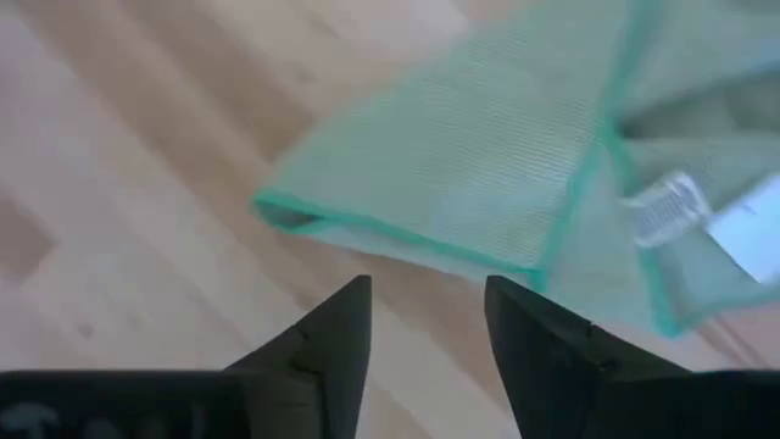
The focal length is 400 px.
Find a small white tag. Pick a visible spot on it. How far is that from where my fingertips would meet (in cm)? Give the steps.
Where the fingertips would meet: at (430, 289), depth ≈ 10.9 cm
Small white tag: at (667, 209), depth ≈ 20.5 cm
Forward = object depth - fingertip depth = 20.5 - 10.9 = 9.6 cm
Right of the fingertips ≈ 13.3 cm
Down from the fingertips ≈ -2.5 cm
Distance = sqrt(forward^2 + right^2 + down^2) = sqrt(9.6^2 + 13.3^2 + (-2.5)^2) = 16.6 cm
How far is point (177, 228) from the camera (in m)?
0.235
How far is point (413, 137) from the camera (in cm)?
21.2
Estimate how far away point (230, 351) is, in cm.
24.5
